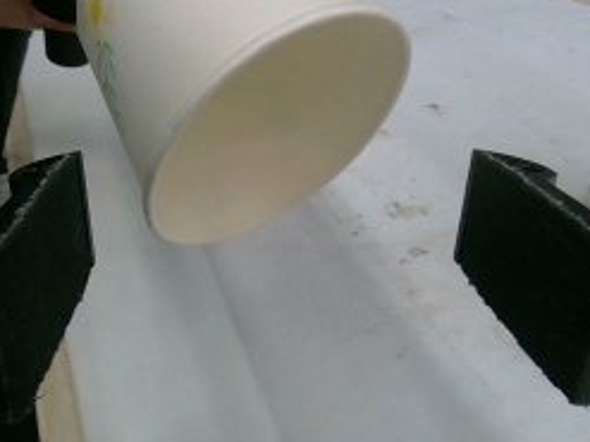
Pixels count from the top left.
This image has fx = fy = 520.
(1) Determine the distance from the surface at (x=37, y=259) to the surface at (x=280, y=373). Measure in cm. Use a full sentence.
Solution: The surface at (x=280, y=373) lies at a distance from the surface at (x=37, y=259) of about 13.8 cm.
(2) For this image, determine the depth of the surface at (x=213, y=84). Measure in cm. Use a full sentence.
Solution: In this image, the depth of the surface at (x=213, y=84) is roughly 8.8 cm.
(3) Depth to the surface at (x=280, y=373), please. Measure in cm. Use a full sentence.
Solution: The camera depth at the surface at (x=280, y=373) is 20.2 cm.
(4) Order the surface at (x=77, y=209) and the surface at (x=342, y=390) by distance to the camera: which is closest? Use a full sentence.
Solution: Out of the surface at (x=77, y=209) and the surface at (x=342, y=390), closest to the camera is the surface at (x=77, y=209).
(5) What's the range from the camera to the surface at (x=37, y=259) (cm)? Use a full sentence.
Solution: The surface at (x=37, y=259) lies at roughly 7.9 cm from the camera.
